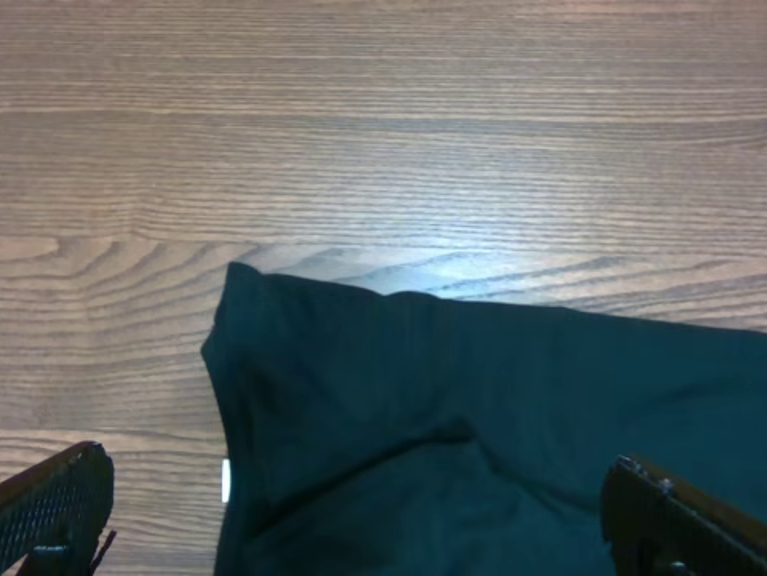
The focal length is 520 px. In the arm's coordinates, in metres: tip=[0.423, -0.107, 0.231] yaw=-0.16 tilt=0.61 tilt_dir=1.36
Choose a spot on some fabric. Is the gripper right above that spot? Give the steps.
Fabric: at (432, 416)
Spot straight below the gripper: (345, 401)
Error right in the picture ~ 0.053 m
Error up in the picture ~ -0.009 m
Picture right, in the arm's axes = (cos(yaw), sin(yaw)) = (cos(-0.16), sin(-0.16)) = (0.987, -0.159)
Picture up, in the arm's axes = (-sin(yaw), cos(yaw)) = (0.159, 0.987)
Move = error right * picture right + error up * picture up = 0.053 * (0.987, -0.159) + (-0.009) * (0.159, 0.987) = (0.051, -0.017) m
New position = tip + move = (0.423, -0.107) + (0.051, -0.017) = (0.474, -0.124) m
Length of the move = sqrt(0.051**2 + (-0.017)**2) = 0.054 m
Lined up (within 0.02 m)? 0.054 >= 0.02, so no
